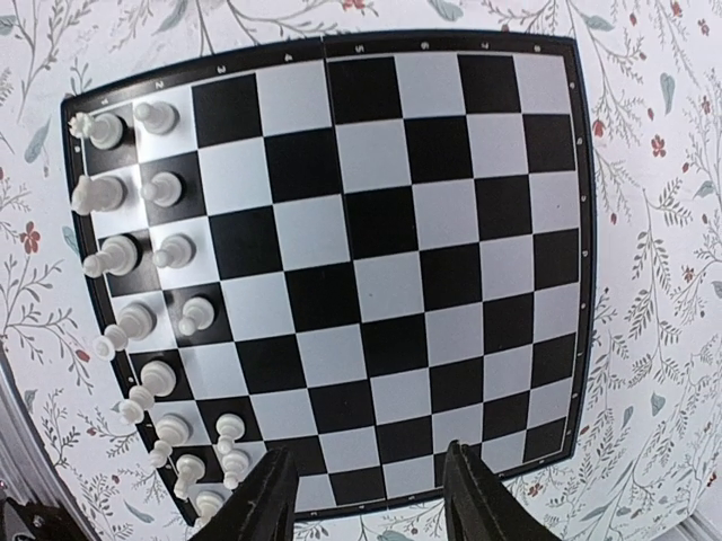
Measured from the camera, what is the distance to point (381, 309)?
187 mm

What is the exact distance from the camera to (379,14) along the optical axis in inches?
6.71

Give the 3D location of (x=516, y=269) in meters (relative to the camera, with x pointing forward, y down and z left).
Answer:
(0.191, 0.001, -0.080)

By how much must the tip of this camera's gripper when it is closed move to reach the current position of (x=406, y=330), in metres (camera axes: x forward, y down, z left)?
(0.098, -0.021, -0.021)

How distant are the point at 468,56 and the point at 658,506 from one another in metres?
0.514

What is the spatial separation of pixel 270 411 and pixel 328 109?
156 millimetres

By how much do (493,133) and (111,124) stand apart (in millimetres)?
184

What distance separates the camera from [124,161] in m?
0.157

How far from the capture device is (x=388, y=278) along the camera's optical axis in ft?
0.604

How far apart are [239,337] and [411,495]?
0.494ft

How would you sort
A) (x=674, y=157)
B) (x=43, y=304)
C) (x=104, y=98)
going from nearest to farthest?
(x=104, y=98), (x=43, y=304), (x=674, y=157)

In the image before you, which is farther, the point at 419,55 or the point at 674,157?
the point at 674,157

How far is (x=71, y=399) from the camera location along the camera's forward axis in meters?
0.196

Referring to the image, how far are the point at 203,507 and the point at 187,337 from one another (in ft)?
0.388

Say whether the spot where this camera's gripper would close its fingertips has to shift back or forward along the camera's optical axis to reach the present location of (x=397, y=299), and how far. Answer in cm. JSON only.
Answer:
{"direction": "forward", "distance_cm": 9.4}

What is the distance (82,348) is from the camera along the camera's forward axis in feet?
0.625

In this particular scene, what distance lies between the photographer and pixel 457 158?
0.575ft

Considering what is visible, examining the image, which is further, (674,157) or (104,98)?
(674,157)

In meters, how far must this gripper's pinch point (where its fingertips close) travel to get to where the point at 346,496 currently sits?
0.151

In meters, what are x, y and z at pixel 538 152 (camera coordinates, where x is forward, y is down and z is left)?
(0.179, -0.060, -0.091)

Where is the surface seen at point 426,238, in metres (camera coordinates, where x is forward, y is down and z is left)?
(0.182, -0.014, -0.031)

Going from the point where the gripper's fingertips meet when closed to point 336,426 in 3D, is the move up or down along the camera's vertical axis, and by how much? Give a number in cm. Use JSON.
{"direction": "down", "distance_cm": 3.5}

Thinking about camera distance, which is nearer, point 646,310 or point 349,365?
point 349,365

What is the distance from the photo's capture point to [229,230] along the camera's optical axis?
17.1 cm

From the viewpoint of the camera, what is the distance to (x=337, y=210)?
17.4 centimetres

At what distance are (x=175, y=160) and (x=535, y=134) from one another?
0.178 meters

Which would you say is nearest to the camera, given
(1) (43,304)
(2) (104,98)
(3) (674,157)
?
(2) (104,98)
